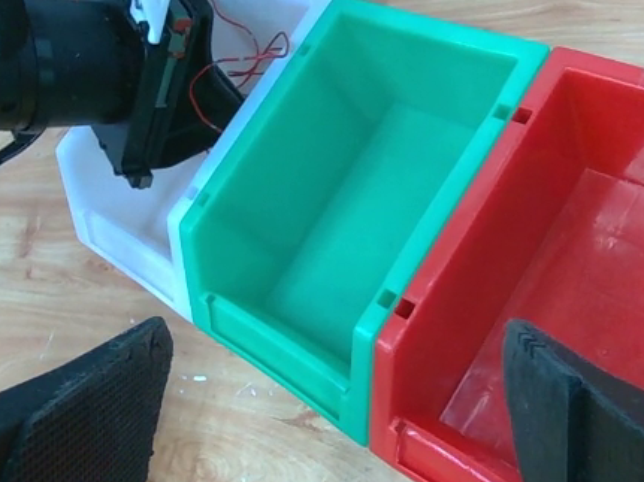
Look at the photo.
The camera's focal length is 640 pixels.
Operator: Is the green plastic bin seen at <327, 200> on the left or right of the gripper as seen in the photo? Tell me briefly.
Robot: Pretty sure it's left.
Operator: Should the hand be moved left or right to match up with the white plastic bin seen at <129, 218>? Tell me briefly.
Robot: Should be left.
Operator: The green plastic bin seen at <327, 200> — how far ahead of the fingertips along the approach axis? Tell me briefly.
Robot: The green plastic bin seen at <327, 200> is 17.9cm ahead.
Operator: How far away along the pointing direction is the white plastic bin seen at <129, 218> from the gripper fingertips? Tell me briefly.
Robot: Around 19.2cm to go.
